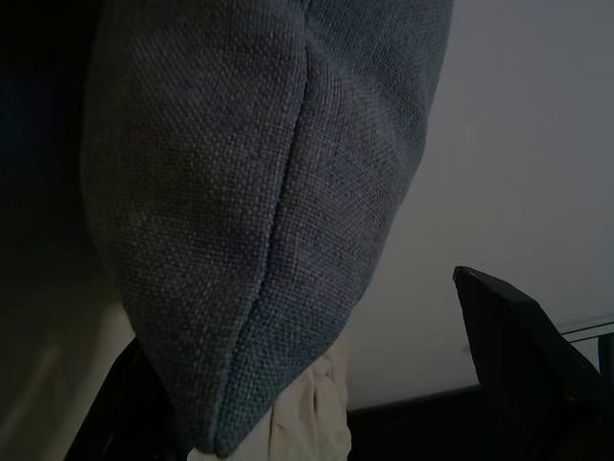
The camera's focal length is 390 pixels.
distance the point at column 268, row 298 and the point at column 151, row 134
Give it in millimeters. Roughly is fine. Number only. 34
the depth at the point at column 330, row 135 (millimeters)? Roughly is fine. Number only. 71
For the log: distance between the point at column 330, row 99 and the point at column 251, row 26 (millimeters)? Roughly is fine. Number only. 18
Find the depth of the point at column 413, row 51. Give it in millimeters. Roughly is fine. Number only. 98
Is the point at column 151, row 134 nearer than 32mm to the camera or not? No
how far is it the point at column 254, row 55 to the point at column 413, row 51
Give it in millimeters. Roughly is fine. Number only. 50
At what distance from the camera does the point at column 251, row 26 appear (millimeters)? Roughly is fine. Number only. 67
